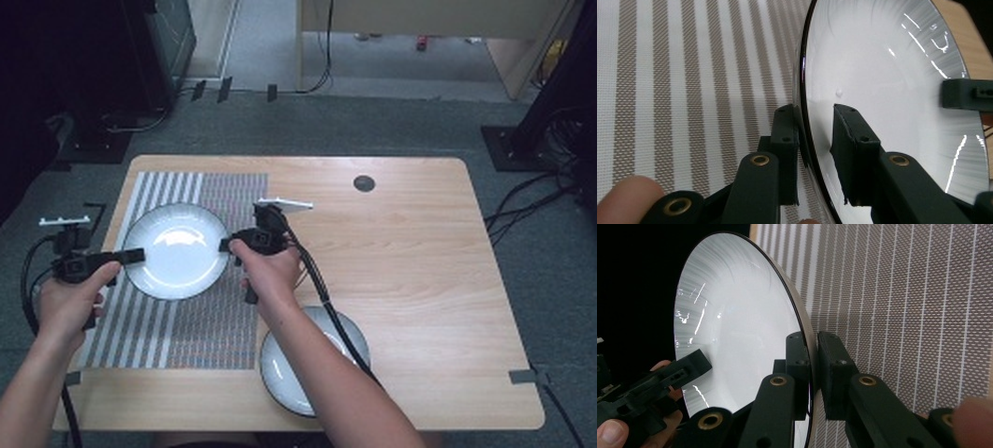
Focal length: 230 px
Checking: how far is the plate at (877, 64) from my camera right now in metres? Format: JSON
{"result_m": 0.174}
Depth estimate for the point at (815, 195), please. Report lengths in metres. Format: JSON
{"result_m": 0.205}
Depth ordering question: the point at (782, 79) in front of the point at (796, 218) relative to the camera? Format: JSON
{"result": false}
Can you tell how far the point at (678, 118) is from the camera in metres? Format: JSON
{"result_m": 0.171}
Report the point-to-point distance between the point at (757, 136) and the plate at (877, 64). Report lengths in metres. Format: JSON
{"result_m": 0.113}
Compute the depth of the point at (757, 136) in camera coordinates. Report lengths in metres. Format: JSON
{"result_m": 0.196}
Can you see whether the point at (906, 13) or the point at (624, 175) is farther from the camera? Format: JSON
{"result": "point at (906, 13)"}
